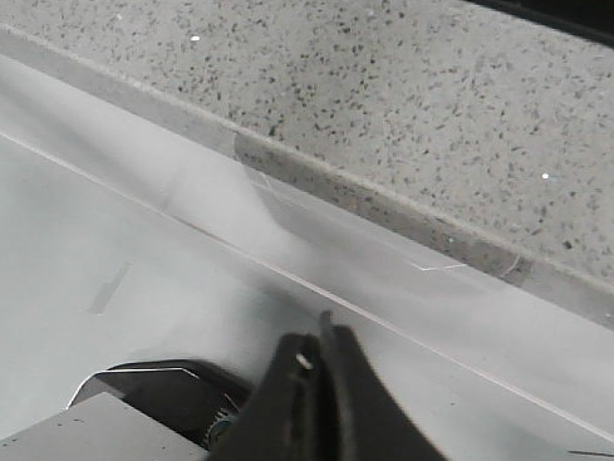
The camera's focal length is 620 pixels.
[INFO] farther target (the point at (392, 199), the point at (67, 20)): point at (67, 20)
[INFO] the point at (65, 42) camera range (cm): 26.3
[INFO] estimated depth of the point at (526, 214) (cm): 21.1
